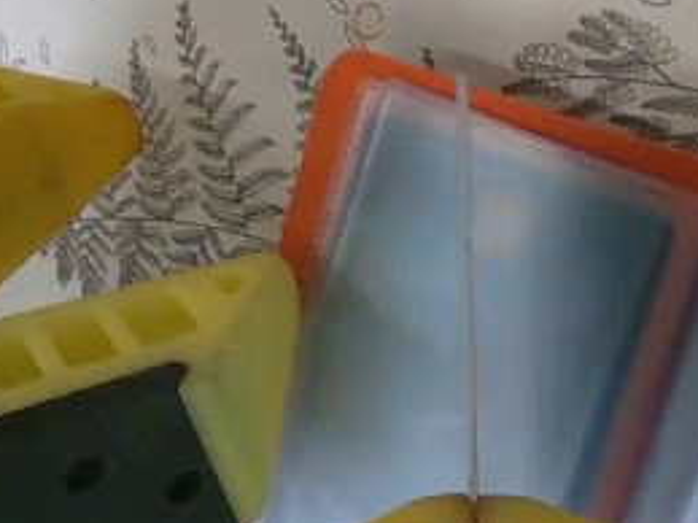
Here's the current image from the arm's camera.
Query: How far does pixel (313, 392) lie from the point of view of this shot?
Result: 7.7 inches
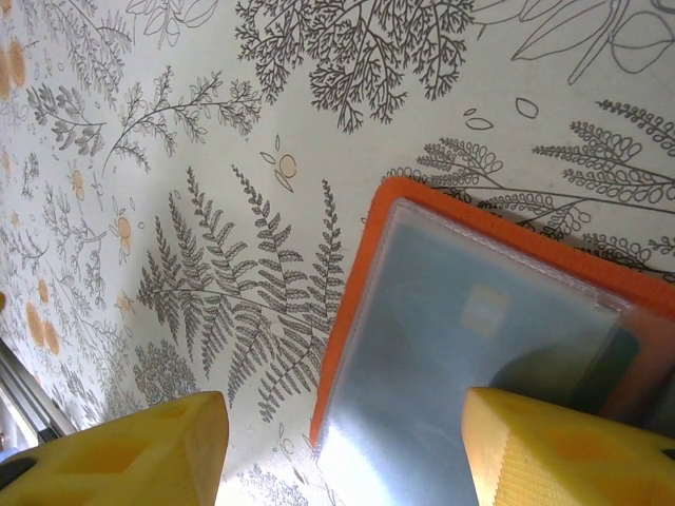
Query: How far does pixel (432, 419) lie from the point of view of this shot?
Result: 4.2 inches
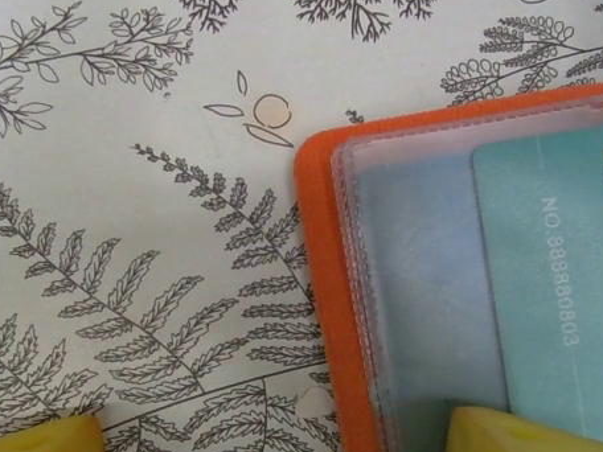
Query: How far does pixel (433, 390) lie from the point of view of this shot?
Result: 3.7 inches
